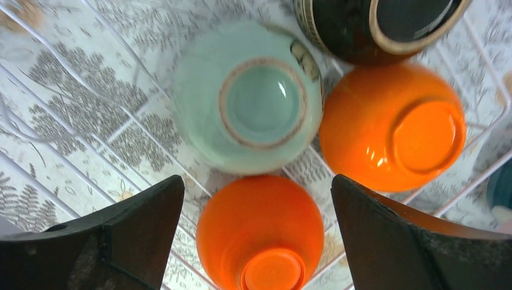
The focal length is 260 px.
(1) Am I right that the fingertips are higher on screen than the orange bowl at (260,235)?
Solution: Yes
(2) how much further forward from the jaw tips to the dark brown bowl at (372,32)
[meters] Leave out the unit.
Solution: 0.058
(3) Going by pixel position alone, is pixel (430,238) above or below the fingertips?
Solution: Below
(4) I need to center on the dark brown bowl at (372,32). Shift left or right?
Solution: right
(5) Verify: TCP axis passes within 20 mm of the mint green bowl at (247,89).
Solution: No
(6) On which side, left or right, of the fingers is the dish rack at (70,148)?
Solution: left
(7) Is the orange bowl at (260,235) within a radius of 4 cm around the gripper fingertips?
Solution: No
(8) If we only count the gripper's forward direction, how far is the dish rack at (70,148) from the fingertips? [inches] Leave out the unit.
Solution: 2.4
